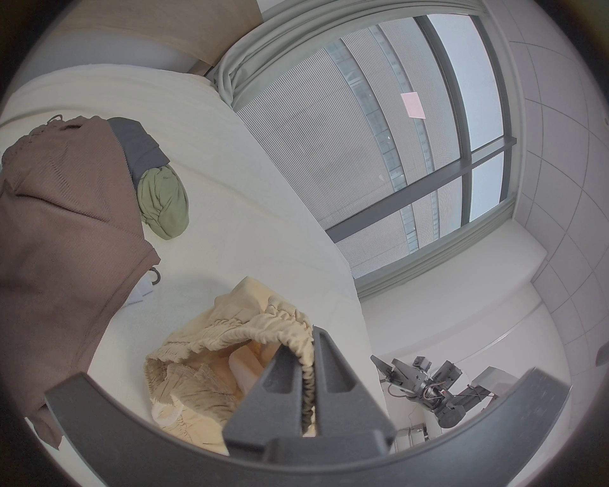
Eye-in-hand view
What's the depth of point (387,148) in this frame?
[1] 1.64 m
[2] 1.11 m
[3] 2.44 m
[2] 1.11 m
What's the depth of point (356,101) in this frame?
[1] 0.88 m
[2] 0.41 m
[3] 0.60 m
[1] 0.88 m
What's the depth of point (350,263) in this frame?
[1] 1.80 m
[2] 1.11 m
[1] 1.80 m
